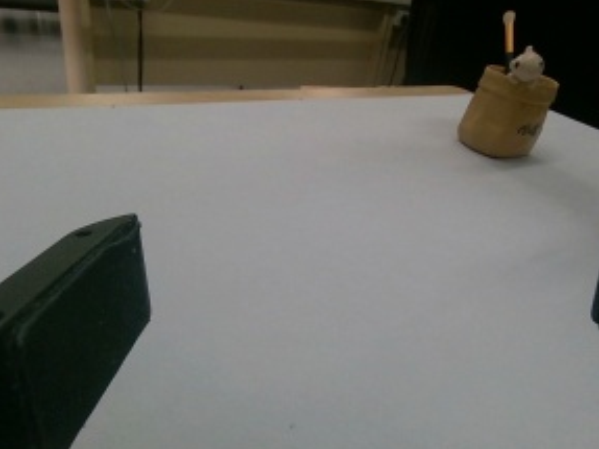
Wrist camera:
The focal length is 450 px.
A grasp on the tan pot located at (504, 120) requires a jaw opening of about 7 cm.
